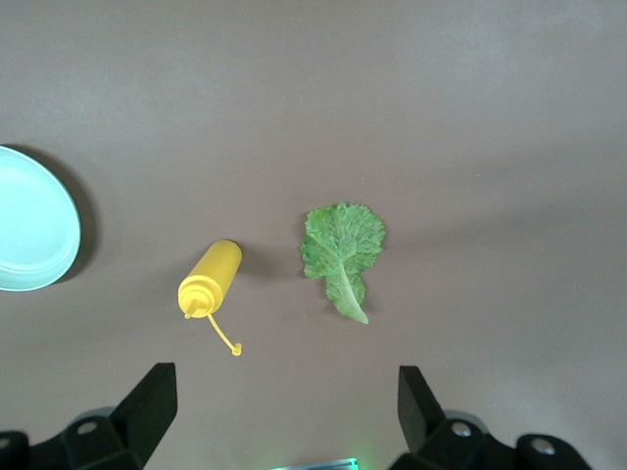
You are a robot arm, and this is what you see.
Prompt: Can you tell me which way the gripper should slide sideways to line up with the leaf seen at (345,235)?
Response: right

Prompt: As the image shows it, is the leaf seen at (345,235) left or right of the close yellow plastic squeeze bottle seen at (203,289)?
Response: right

